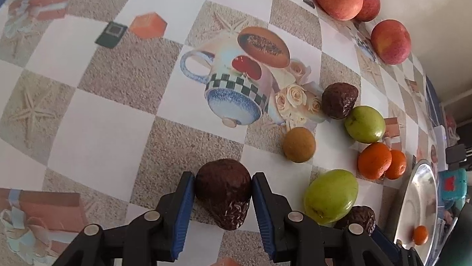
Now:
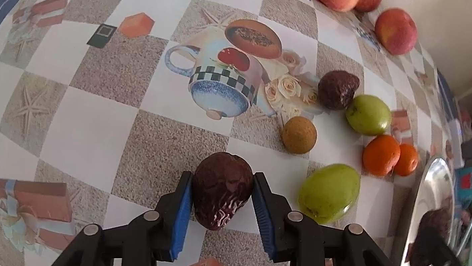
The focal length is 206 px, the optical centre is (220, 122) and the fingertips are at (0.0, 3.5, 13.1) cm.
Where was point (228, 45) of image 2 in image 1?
[241, 53]
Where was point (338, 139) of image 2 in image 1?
[337, 145]
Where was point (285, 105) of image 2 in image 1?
[292, 114]
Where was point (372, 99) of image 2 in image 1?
[369, 110]
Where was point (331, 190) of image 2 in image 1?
[334, 193]
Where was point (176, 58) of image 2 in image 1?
[191, 64]
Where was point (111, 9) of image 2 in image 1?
[120, 6]
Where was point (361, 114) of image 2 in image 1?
[359, 124]
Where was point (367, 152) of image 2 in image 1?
[362, 157]
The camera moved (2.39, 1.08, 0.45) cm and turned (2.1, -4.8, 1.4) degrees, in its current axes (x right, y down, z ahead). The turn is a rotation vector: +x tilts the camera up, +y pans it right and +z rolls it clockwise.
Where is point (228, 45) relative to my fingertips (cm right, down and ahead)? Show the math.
In image 1: (241, 53)
Lens distortion: small
Corrected for the turn = (241, 53) rotated by (-2.1, 4.8, -1.4) degrees = (257, 60)
Disparity in x = 257 − 228 = 29 px
Pixels from centre = 257 − 220 = 37 px
Depth = (focal length × move right − pixels from centre × move ahead) ÷ disparity = (206 × 2.39 − 37 × 0.45) ÷ 29 = (492.34 − 16.65) ÷ 29 = 475.69 ÷ 29 = 16.4 cm
Right of the camera ≈ 0.6 cm
Down from the camera ≈ -6.5 cm
Offset = (right, down, depth) − fingertips = (0.6, -6.5, 16.4) − (0.0, 3.5, 13.1) = (0.6, -10.0, 3.3) cm
If I closed now, would that point be between the fingertips? no
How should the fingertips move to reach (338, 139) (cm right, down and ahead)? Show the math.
In image 1: (337, 145)
Lens distortion: too large to triangulate
Estimated depth ≈ 16.2 cm
Right of the camera ≈ 10.5 cm
Down from the camera ≈ 1.5 cm
Offset = (right, down, depth) − fingertips = (10.5, 1.5, 16.2) − (0.0, 3.5, 13.1) = (10.5, -2.0, 3.1) cm
If I closed now, would that point be between the fingertips? no
